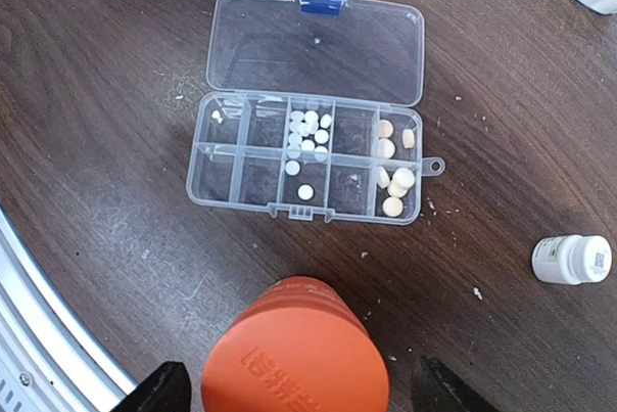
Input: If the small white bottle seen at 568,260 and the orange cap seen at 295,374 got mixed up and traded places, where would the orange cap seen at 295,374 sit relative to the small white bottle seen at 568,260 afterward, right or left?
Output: right
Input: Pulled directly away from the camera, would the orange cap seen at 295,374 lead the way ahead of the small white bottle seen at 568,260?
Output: no
